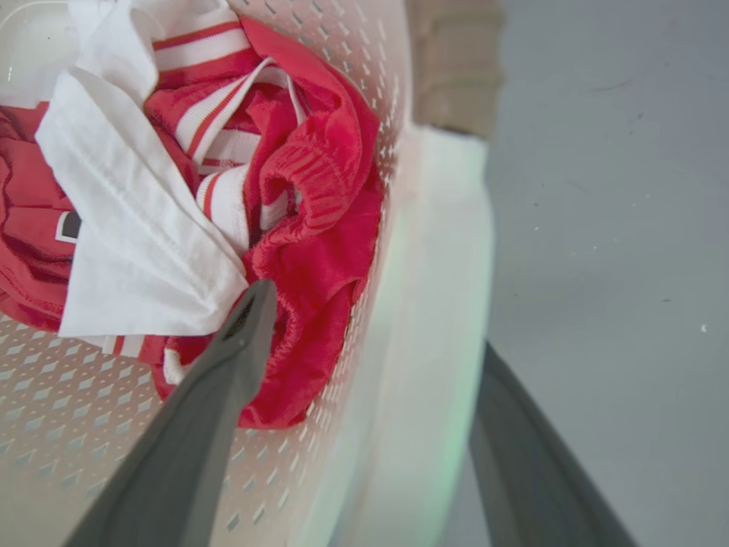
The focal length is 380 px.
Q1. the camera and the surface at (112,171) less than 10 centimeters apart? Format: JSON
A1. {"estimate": false}

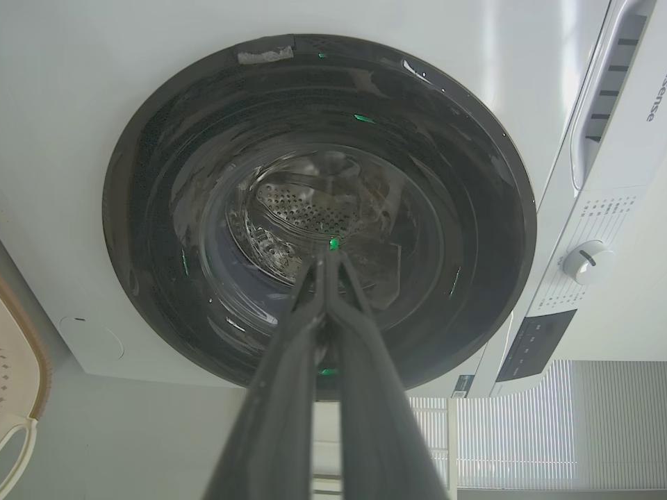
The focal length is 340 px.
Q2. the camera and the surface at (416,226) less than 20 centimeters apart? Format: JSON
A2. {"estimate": false}

